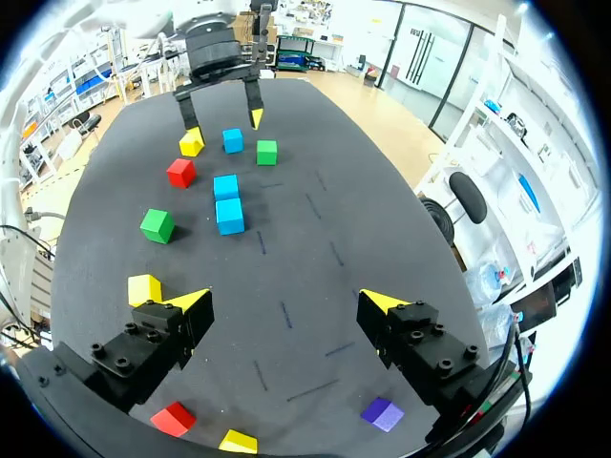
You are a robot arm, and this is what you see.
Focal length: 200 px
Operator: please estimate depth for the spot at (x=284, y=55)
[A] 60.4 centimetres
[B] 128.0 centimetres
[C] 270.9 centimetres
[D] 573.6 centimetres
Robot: C
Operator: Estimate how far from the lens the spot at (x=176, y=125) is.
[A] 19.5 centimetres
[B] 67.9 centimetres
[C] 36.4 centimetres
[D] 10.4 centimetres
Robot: C
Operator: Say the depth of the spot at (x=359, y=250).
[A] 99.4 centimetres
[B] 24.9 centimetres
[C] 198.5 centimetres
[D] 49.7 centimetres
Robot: B
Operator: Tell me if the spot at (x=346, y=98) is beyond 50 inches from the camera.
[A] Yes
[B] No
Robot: A
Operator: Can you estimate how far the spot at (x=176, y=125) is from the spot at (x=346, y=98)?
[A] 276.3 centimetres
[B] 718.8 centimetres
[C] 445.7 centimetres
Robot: A
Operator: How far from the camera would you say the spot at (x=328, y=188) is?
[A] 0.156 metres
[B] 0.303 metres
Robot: B
